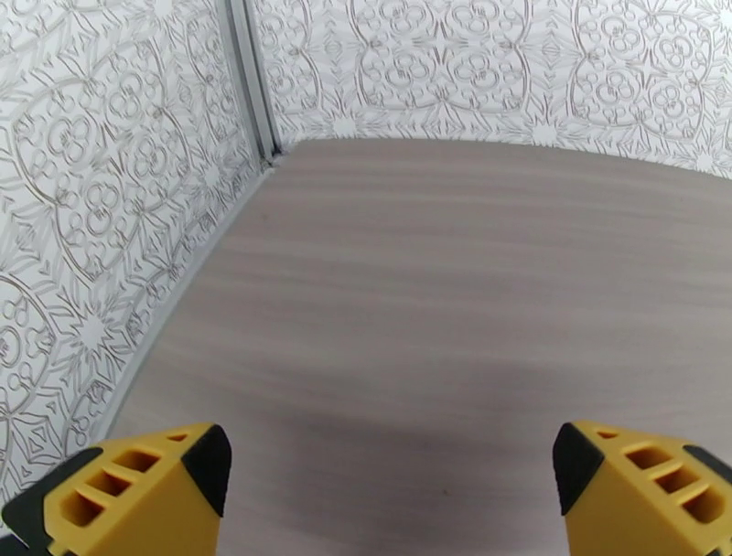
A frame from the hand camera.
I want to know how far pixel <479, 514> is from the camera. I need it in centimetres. 15.0 cm, roughly.
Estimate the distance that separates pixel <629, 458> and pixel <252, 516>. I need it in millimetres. About 173 mm.
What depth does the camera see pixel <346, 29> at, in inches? Close to 14.7 in.
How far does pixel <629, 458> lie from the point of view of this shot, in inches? It's about 2.5 in away.
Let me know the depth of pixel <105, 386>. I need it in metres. Pixel <105, 386> sits about 0.274 m away.
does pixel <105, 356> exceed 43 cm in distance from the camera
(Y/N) N
